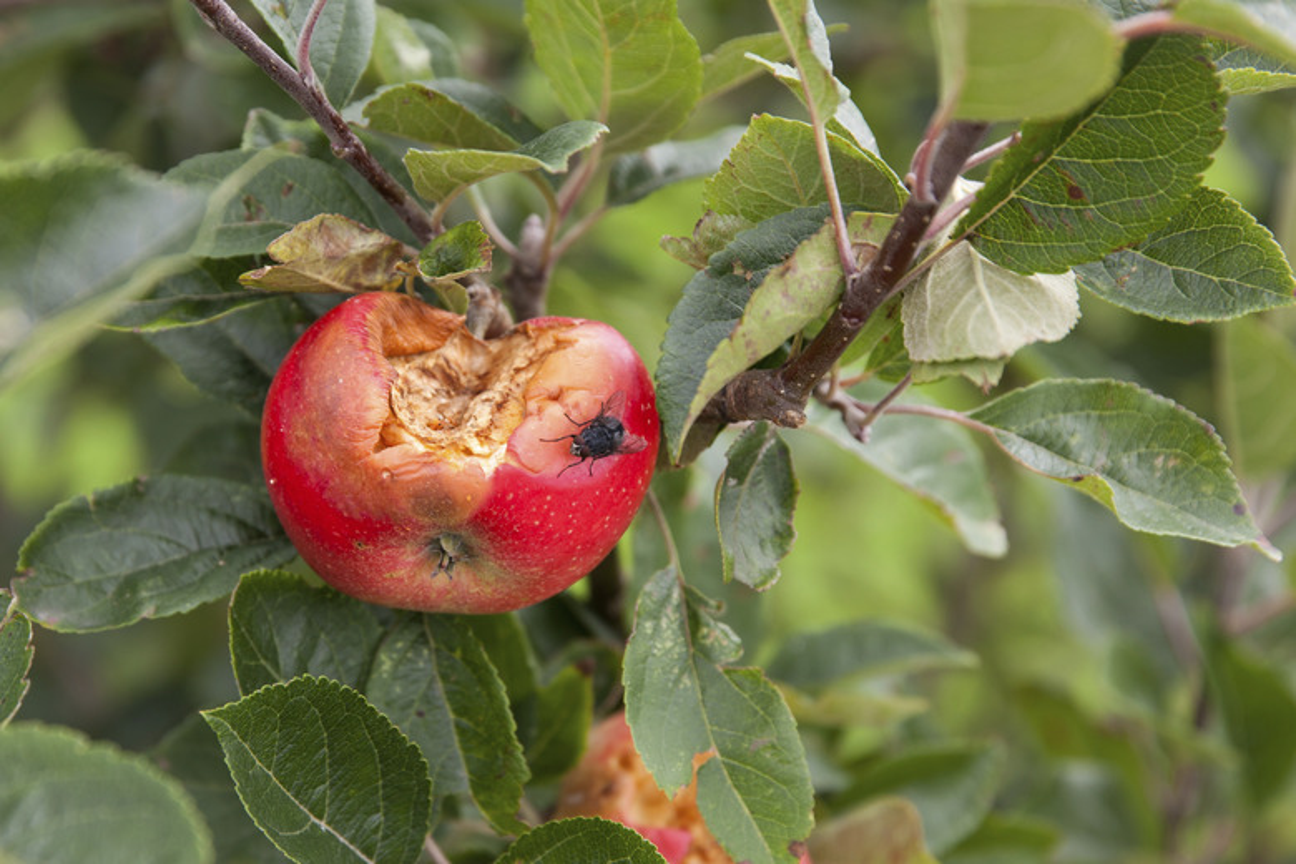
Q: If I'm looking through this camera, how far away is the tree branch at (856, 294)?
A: Looks like 29.8 cm.
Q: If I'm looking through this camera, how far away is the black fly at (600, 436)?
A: Looks like 30.0 cm.
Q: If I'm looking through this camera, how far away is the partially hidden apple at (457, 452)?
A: Looks like 30.3 cm.
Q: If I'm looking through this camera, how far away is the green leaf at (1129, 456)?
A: Looks like 32.7 cm.
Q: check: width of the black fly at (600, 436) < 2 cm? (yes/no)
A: Yes.
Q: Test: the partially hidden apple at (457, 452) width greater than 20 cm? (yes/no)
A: No.
